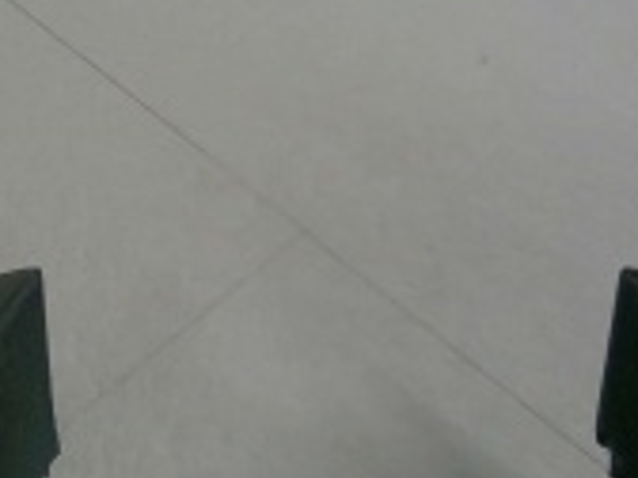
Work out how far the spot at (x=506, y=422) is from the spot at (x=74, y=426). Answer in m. 0.073 m
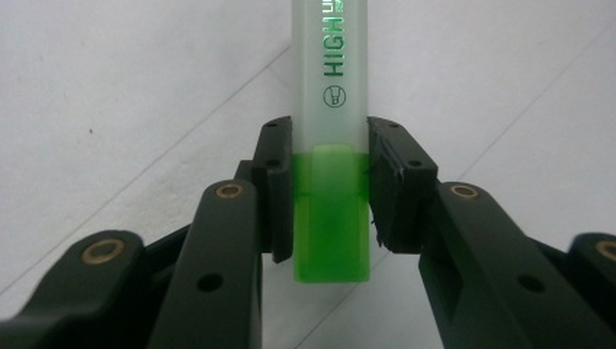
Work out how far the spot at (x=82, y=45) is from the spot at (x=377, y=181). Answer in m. 0.142 m
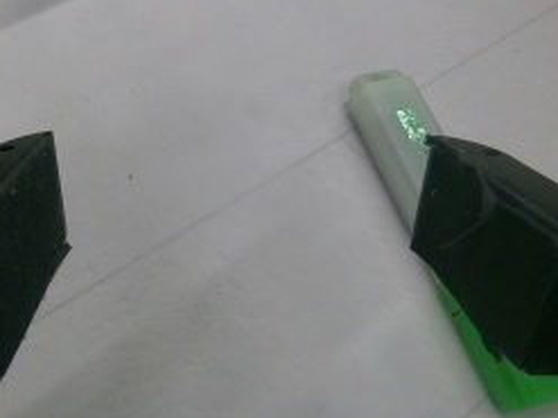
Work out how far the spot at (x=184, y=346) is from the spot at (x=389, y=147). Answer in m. 0.096 m
